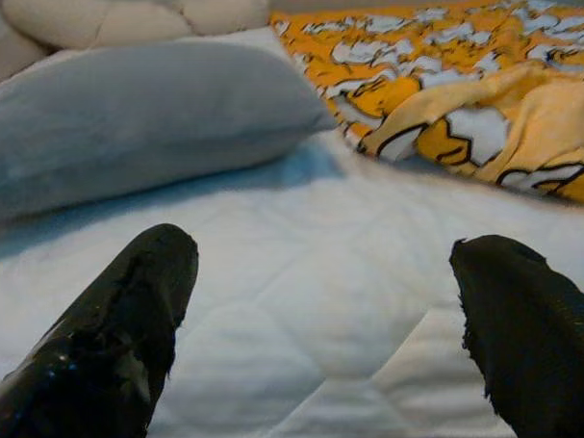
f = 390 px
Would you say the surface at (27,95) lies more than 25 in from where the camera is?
No.

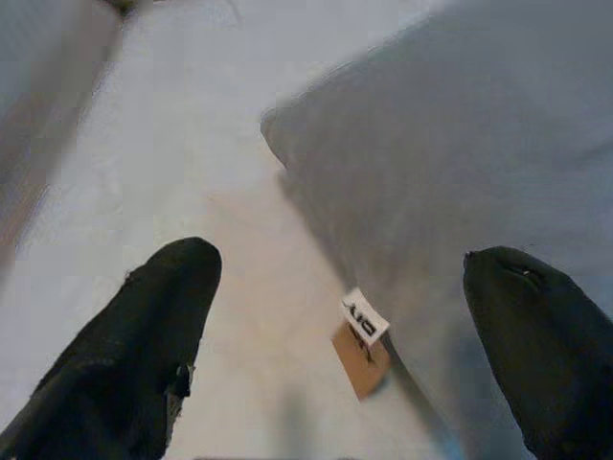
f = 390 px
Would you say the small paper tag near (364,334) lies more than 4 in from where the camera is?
Yes.

